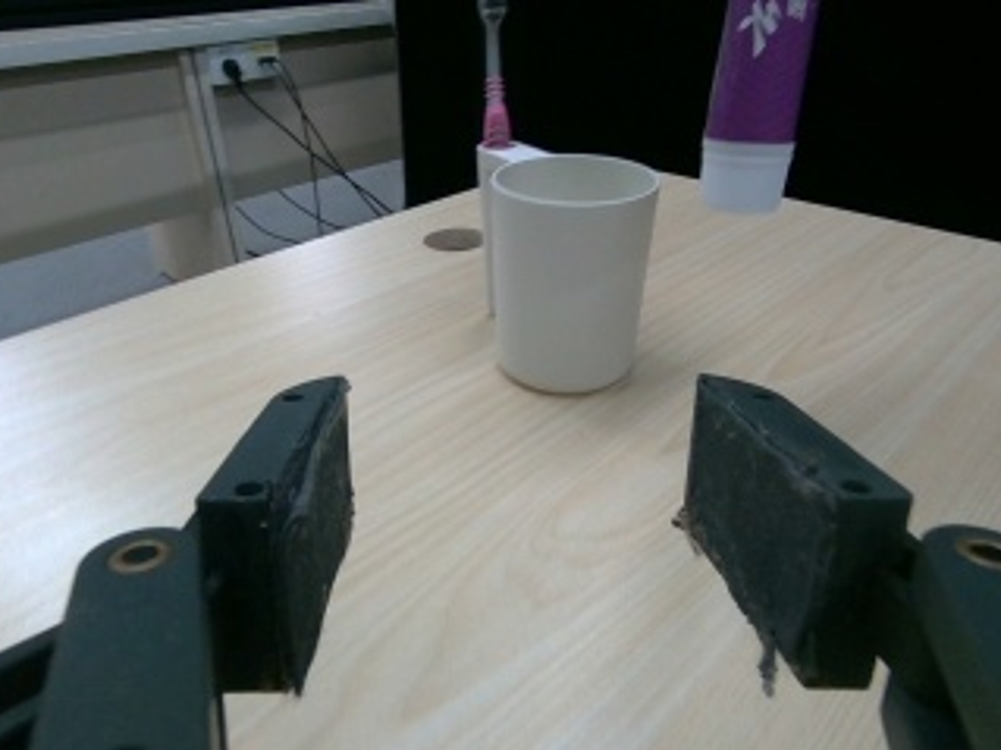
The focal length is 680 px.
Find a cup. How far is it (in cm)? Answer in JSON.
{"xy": [572, 268], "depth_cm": 29.1}
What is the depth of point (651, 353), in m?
0.36
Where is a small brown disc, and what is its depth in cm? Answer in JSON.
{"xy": [453, 240], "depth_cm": 51.2}
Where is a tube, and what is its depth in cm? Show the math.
Pixel: (757, 95)
Endpoints: (709, 95), (799, 110)
Size in pixels = sqrt((799 - 709)^2 + (110 - 95)^2) = 91 px
Real size ≈ 2.9 cm
Depth = focal length * real size / size in pixels = 680 * 2.9 / 91 = 21.7 cm
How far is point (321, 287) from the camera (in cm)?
44.7
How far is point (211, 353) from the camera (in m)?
0.38
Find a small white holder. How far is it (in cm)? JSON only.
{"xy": [509, 152], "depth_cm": 34.8}
